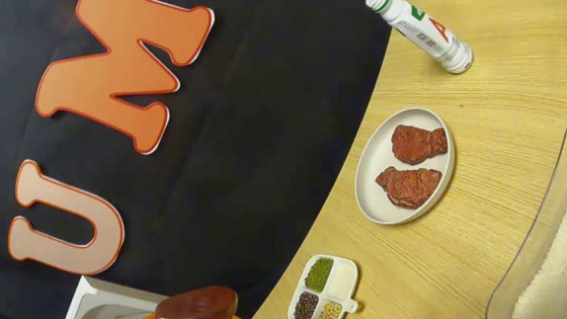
Operator: Tell me the distance between the camera and the spot at <445, 132>. Give it in metres. Digits only.
Robot: 0.440
Operator: How far apart, point to point, are the spot at <106, 278> and the spot at <445, 132> (metres)? Digits only.
Robot: 0.847
Operator: Need depth of the spot at <106, 278> from the camera. Give it in metres. Digits only.
Robot: 0.683
Operator: Checking: how far is the spot at <229, 39> from my camera right now (metres)? Digits only.
Robot: 0.631
Operator: Is the spot at <397, 100> nearer to the point the photo was taken from than the spot at <366, 93>?
Robot: yes
Operator: Camera distance of the spot at <437, 162> (metres)? Digits only.
Robot: 0.446
Operator: How far does the spot at <185, 206> lie from the point of view of this shot (metres)? Digits only.
Robot: 0.693
Operator: How far is the spot at <366, 93> away from the spot at <397, 100> (metres)? Digits only.
Robot: 0.161
